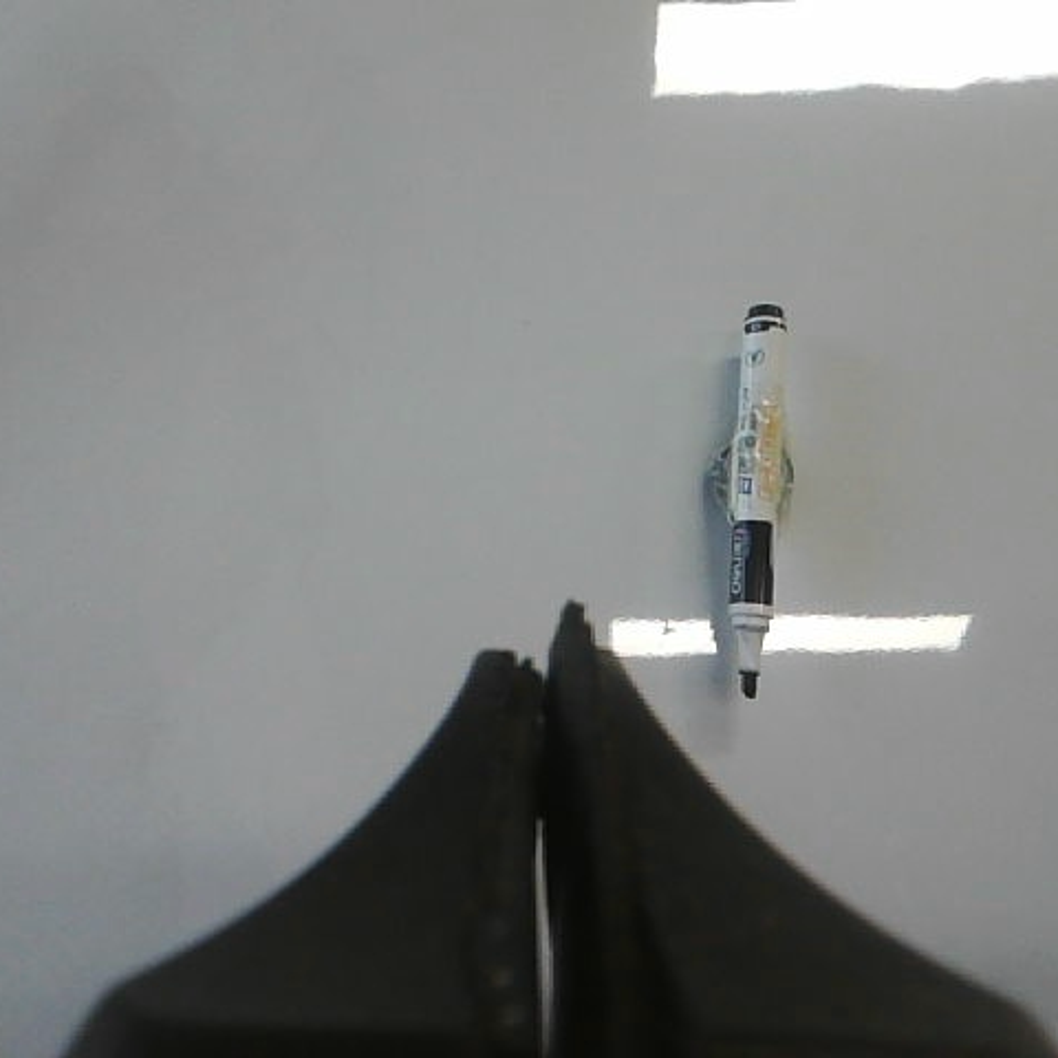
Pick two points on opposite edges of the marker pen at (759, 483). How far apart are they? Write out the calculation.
Actual size: about 13.5 cm
Edges: (745, 695), (771, 305)
Size in pixels = sqrt((771 - 745)^2 + (695 - 305)^2) = 391 px
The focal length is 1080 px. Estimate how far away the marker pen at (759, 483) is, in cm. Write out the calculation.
Depth = focal length * actual size / size in pixels = 1080 * 13.5 / 391 = 37.3 cm
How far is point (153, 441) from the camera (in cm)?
38.7
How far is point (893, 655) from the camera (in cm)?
37.7
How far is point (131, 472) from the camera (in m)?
0.384
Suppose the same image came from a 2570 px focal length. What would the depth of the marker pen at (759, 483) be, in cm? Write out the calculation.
Depth = focal length * actual size / size in pixels = 2570 * 13.5 / 391 = 88.7 cm
